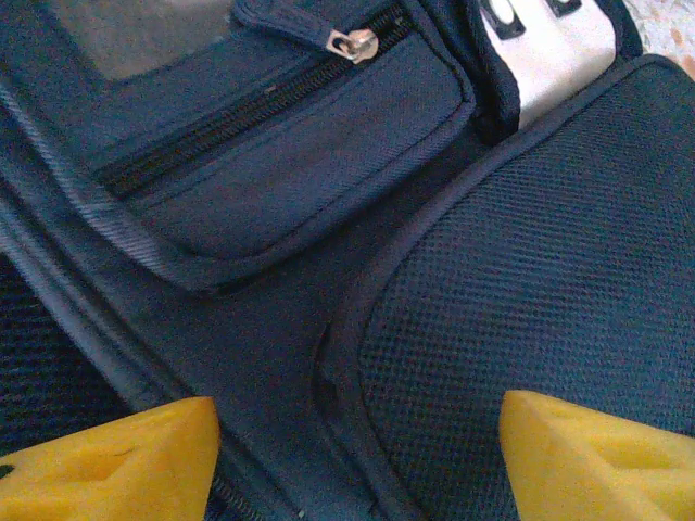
The left/right gap between the gripper fingers and the large dark navy fabric backpack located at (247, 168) measures three centimetres left.
The sideways and vertical offset from the gripper's axis to the zip slider located at (341, 46) is one centimetre left and seven centimetres up.
Only counting the approach direction, the large dark navy fabric backpack is forward of the fingertip plane by five centimetres.
Measured in the wrist cam image, the large dark navy fabric backpack's vertical distance from the end effector's aim line is four centimetres up.
